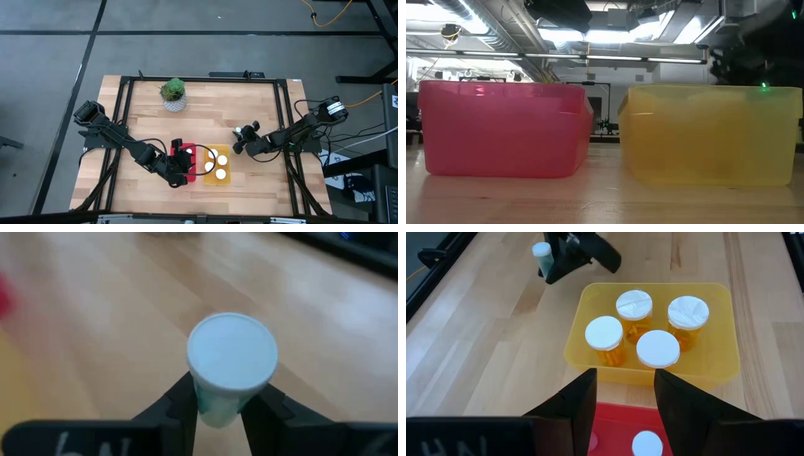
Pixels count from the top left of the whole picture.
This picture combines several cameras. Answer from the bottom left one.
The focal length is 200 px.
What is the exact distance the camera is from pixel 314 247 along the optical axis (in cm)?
33.4

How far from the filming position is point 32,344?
176mm

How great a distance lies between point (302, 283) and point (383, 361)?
129 millimetres

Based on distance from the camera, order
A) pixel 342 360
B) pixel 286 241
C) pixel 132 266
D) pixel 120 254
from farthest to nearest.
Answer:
pixel 286 241
pixel 120 254
pixel 132 266
pixel 342 360

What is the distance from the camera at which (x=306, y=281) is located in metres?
0.263

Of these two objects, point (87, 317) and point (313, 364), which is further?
point (87, 317)

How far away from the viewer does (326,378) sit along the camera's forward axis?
0.541ft

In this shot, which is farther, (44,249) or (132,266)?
(44,249)

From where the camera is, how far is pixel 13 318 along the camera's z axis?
19.8 cm

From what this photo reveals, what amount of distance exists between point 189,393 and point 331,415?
12.6cm

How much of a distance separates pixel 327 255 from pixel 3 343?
0.430m

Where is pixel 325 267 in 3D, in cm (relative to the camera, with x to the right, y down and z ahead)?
(18.7, -11.2, 29.2)

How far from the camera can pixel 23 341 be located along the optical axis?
179 mm

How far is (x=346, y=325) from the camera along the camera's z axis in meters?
0.208

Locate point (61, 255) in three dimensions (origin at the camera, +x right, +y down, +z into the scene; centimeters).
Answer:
(-19.7, -12.7, 28.6)

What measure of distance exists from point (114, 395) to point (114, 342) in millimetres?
54

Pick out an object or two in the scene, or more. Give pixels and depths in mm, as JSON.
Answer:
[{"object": "white-capped bottle", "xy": [231, 359], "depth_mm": 55}]

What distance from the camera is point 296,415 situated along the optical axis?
59mm
